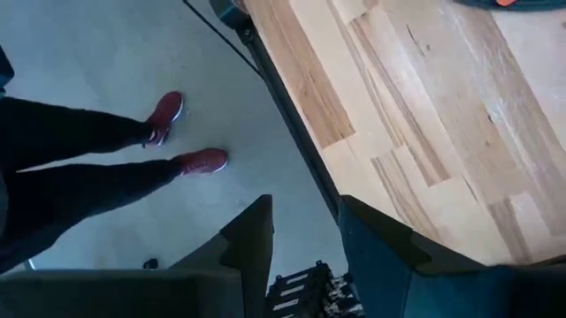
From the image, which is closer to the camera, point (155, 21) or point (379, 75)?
point (379, 75)

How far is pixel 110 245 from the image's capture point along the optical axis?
1.482 m

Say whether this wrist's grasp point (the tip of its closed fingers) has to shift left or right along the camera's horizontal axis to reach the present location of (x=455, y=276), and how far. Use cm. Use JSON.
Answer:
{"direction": "right", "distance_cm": 1.8}

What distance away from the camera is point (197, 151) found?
3.998 ft

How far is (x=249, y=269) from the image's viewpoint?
0.205 feet

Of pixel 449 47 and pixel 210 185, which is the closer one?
pixel 449 47

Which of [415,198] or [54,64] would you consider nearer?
[415,198]

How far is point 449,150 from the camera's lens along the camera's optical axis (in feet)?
1.048

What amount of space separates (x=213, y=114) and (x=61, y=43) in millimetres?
948

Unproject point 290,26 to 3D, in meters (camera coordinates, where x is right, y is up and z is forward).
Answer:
(0.011, 0.166, 0.353)

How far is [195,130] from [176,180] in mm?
256

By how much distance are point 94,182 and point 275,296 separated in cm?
56.5

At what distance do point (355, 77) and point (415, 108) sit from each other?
7.7 cm

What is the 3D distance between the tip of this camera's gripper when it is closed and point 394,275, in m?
0.047

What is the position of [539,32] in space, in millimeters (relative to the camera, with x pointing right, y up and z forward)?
(261, 130, 287)

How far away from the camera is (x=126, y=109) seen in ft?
4.501

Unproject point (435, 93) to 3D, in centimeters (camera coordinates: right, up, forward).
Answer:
(17.2, 7.5, 31.7)

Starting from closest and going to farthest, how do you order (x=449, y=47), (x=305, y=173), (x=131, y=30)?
(x=449, y=47), (x=305, y=173), (x=131, y=30)

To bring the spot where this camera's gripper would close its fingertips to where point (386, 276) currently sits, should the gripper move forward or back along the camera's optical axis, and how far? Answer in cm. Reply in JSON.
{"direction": "back", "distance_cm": 4.0}

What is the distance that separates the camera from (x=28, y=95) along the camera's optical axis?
1.547 meters

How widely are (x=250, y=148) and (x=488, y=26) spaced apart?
3.207 feet

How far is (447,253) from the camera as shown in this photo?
6.4cm

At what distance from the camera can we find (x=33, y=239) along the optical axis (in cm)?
59.5

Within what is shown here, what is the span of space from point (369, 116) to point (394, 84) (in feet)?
0.148

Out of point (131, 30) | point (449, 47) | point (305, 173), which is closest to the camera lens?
point (449, 47)

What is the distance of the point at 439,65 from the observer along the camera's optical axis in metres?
0.313

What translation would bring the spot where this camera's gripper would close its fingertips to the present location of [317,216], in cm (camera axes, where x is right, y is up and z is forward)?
(13.4, -20.9, 104.7)
